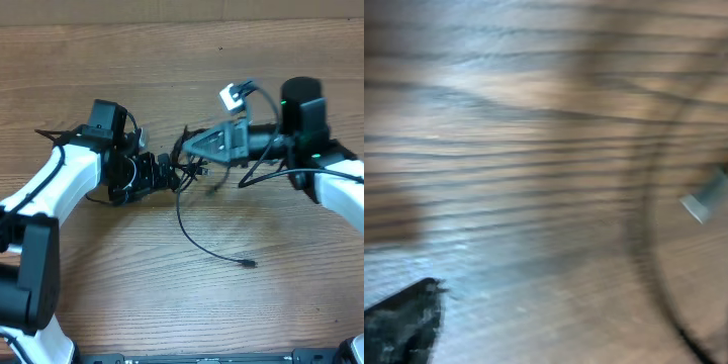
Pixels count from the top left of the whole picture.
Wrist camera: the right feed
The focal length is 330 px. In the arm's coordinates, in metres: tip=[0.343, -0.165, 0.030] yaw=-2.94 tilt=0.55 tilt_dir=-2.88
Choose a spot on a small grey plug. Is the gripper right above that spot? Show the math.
Small grey plug: pixel (706, 197)
Where the gripper would land: (536, 229)
Gap right in the picture: about 0.098 m
Gap up in the picture: about -0.011 m (measured in the arm's xy plane; from this camera angle, the point appears above the landing spot)
Picture right, in the arm's axes = (cos(yaw), sin(yaw)) = (cos(-2.94), sin(-2.94)) = (-0.980, -0.200)
Picture up, in the arm's axes = (-sin(yaw), cos(yaw)) = (0.200, -0.980)
Move = gap right * picture right + gap up * picture up = 0.098 * (-0.980, -0.200) + (-0.011) * (0.200, -0.980) = (-0.098, -0.009) m
Target = tip + move = (0.343, -0.165) + (-0.098, -0.009) = (0.245, -0.174) m
Distance to move = sqrt((-0.098)^2 + (-0.009)^2) = 0.098 m
Lined up (within 0.02 m)? 0.098 >= 0.02, so no
